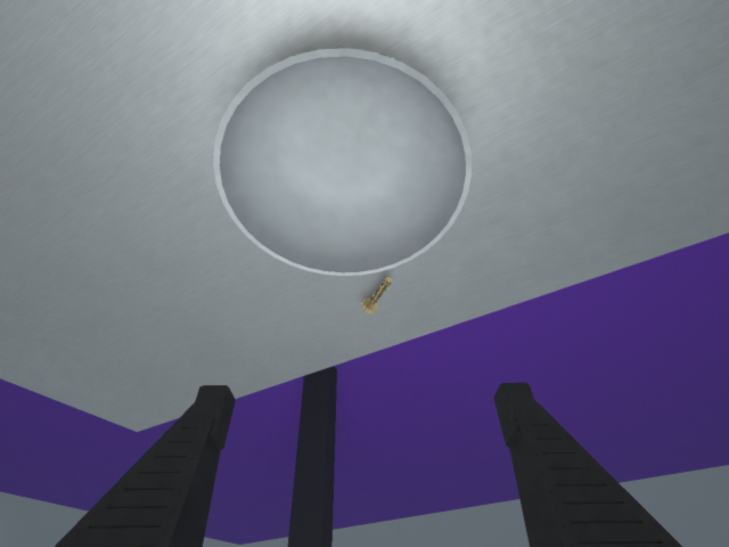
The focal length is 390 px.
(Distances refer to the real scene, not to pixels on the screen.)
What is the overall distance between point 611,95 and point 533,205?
78 millimetres

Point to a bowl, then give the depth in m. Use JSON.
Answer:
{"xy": [342, 162], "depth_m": 0.241}

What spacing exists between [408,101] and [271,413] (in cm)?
244.4

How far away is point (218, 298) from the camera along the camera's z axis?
336mm

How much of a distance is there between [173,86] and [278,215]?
89 mm

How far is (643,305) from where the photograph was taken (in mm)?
1707

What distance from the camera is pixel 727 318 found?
178.9 centimetres

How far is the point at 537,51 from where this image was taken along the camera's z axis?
0.202 metres

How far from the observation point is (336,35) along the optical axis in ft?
0.640

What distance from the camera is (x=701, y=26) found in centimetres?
19.6

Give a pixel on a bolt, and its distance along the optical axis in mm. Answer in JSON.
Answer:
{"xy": [371, 301], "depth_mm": 329}

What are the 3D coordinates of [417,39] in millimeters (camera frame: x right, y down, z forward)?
(27, -119, 197)

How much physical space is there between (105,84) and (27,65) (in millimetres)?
37

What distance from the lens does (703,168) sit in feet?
0.835

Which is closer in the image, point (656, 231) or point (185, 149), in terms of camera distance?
point (185, 149)

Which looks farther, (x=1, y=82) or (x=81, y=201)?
(x=81, y=201)

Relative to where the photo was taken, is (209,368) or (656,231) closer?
(656,231)

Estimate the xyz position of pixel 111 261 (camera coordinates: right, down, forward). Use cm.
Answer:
(-19.8, -0.9, 30.2)

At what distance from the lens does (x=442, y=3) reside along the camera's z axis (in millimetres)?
186
